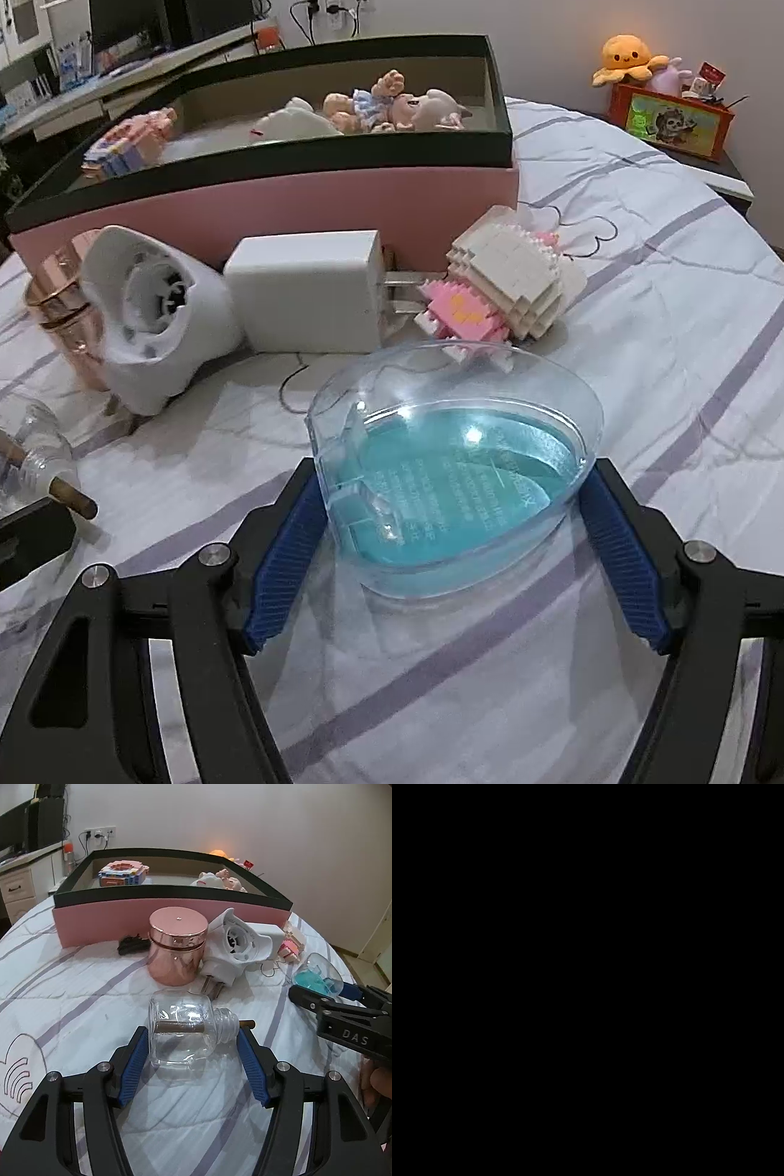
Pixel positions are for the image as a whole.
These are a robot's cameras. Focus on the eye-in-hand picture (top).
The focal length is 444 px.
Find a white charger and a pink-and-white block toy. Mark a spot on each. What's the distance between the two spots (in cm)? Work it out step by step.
White charger: pixel (311, 290), depth ≈ 13.2 cm
Pink-and-white block toy: pixel (505, 287), depth ≈ 13.4 cm
Gap across the image ≈ 6.0 cm
Depth gap = 13.4 - 13.2 = 0.2 cm
Straight-line distance = sqrt(gap across the image^2 + depth gap^2) = sqrt(6.0^2 + 0.2^2) = 6.0 cm
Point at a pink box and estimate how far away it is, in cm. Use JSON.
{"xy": [319, 193], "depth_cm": 15.2}
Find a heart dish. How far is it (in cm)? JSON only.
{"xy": [455, 466], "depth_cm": 10.7}
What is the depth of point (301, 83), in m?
0.306
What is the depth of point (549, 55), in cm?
106.9
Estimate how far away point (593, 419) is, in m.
0.120
